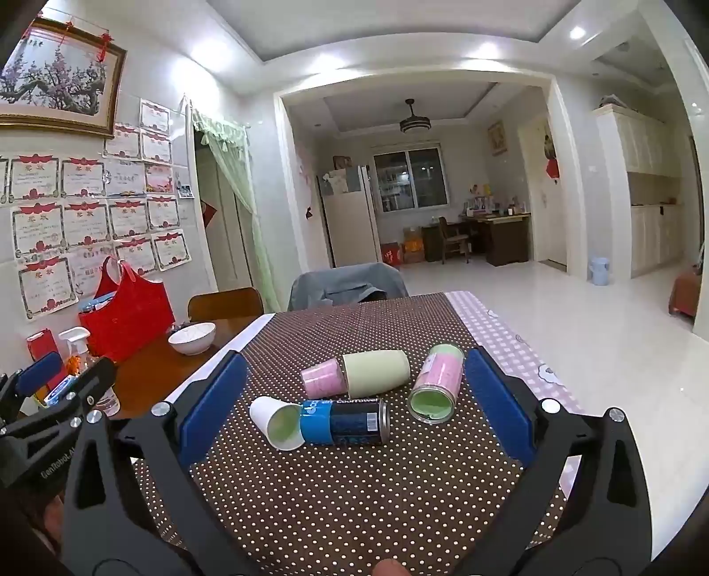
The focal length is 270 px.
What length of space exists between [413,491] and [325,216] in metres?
3.987

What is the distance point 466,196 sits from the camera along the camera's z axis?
190.01 inches

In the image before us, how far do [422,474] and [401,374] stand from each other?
0.627 ft

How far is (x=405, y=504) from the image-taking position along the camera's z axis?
0.210 m

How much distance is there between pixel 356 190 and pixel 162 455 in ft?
13.227

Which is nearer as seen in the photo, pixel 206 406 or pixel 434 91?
pixel 206 406

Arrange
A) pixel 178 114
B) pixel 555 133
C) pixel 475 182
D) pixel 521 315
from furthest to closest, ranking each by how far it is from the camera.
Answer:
pixel 475 182
pixel 555 133
pixel 521 315
pixel 178 114

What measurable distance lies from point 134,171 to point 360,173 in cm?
322.7

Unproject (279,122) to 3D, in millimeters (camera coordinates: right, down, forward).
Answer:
(-743, -1462, 2308)

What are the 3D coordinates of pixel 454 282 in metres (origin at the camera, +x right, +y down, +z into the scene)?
(1.241, 0.116, 3.301)

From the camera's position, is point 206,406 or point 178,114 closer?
point 206,406

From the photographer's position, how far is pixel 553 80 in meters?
1.856

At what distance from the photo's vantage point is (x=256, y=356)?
0.638 metres

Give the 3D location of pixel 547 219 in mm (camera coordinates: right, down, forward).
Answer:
(2828, -794, 3281)

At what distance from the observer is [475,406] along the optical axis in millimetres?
343

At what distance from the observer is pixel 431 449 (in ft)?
0.940

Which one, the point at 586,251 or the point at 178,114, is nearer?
the point at 178,114

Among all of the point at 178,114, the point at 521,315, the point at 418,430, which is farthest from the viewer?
the point at 521,315

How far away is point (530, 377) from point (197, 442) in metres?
0.471

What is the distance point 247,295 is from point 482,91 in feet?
13.238

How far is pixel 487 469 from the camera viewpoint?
0.226 meters

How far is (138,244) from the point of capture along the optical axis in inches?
39.90

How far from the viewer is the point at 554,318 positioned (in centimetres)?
181.4
